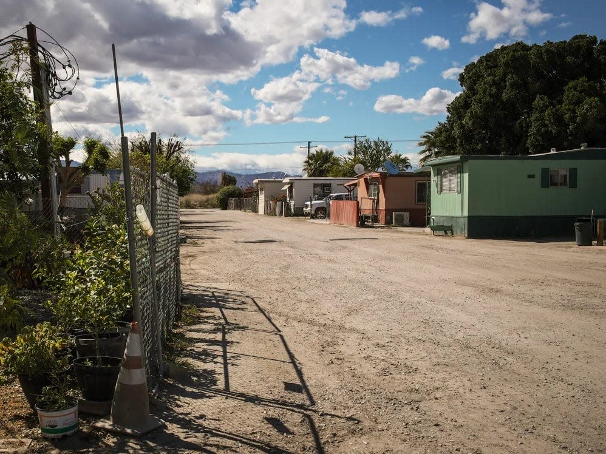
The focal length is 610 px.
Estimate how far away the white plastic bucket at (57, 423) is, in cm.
421.5
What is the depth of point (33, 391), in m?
4.602
